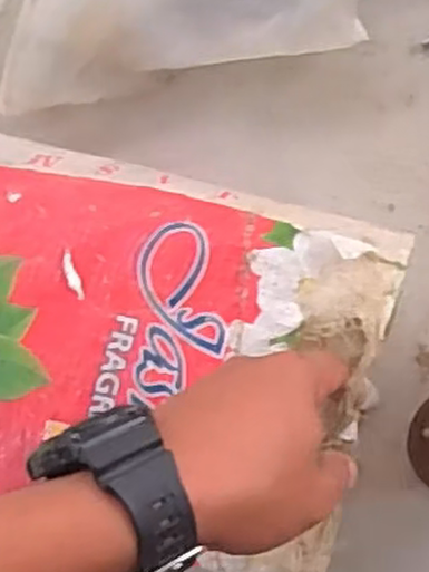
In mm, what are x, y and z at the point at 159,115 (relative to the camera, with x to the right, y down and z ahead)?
(-35, -114, 565)

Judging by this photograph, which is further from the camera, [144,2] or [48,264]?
[144,2]

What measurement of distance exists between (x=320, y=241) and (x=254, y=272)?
1.52 inches

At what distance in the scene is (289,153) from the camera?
55.7 cm

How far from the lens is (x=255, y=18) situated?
1.726 ft

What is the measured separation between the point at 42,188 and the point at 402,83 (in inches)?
10.06

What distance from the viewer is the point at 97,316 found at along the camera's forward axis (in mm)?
446

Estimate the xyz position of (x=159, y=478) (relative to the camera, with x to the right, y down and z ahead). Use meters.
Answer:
(-0.018, 0.066, 0.288)

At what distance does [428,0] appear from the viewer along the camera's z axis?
22.22 inches

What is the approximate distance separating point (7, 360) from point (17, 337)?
13mm

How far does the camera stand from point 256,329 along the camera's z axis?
1.393ft

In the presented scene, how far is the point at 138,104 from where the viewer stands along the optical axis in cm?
57.2

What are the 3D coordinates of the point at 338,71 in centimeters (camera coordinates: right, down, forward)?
(8.5, -14.6, 56.7)

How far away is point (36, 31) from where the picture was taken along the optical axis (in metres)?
0.557

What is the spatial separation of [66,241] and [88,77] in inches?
6.11

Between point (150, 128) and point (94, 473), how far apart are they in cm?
31.9

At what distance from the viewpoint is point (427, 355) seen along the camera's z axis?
0.537m

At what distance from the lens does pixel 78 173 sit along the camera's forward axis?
0.485 meters

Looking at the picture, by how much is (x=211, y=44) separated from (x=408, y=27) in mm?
138
